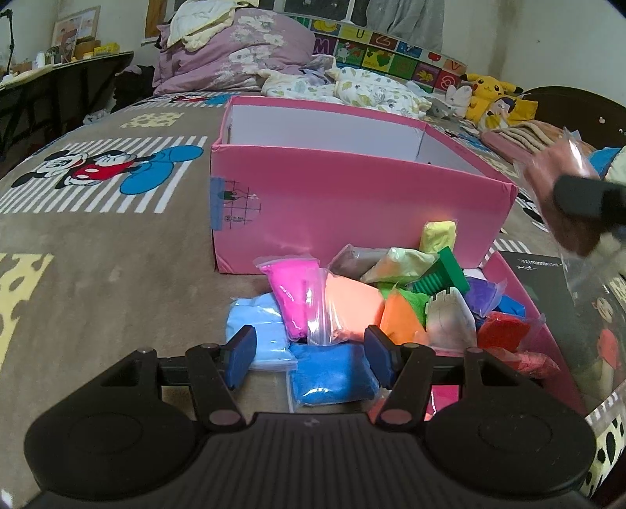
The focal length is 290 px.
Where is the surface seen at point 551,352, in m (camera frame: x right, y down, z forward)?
(0.217, 0.082, 0.186)

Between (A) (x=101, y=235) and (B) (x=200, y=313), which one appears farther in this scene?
(A) (x=101, y=235)

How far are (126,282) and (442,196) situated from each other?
0.264 m

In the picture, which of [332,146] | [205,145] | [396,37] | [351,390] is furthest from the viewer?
[396,37]

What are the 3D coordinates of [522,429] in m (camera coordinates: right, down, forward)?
(0.049, 0.039, 0.046)

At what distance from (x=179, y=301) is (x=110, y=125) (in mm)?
640

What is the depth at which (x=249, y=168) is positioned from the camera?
0.583 feet

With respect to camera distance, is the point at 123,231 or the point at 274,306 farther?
the point at 123,231

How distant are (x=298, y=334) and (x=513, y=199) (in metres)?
0.244

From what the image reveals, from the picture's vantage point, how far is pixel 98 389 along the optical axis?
60mm

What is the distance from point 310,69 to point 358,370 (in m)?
1.256

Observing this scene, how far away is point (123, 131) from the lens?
0.495 metres

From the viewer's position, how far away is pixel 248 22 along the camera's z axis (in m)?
0.916

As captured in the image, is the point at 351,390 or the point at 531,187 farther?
the point at 351,390

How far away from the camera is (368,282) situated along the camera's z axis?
0.220m

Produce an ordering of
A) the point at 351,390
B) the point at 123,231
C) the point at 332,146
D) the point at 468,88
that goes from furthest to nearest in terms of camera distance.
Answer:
the point at 468,88
the point at 332,146
the point at 123,231
the point at 351,390

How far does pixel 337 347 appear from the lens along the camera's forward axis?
172mm

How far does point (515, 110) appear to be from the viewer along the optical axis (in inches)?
44.29

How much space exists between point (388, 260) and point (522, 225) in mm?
425

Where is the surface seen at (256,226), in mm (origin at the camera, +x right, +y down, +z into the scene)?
(-38, -25, 207)

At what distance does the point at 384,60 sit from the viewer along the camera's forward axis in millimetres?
1414

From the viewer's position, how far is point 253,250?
8.66 inches

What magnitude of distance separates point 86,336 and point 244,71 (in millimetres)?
1091
